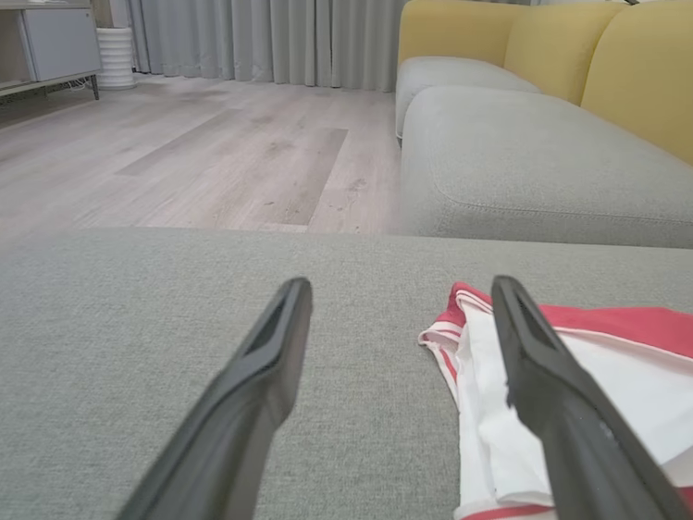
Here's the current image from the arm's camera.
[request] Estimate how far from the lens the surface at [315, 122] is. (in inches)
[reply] About 96.0 in
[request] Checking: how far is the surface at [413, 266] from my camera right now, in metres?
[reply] About 0.371 m
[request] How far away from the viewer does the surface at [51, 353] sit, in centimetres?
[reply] About 28.0 cm
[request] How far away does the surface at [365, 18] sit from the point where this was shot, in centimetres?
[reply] About 330.7 cm
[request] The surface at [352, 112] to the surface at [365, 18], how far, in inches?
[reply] About 41.2 in
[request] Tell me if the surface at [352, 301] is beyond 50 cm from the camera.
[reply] Nope
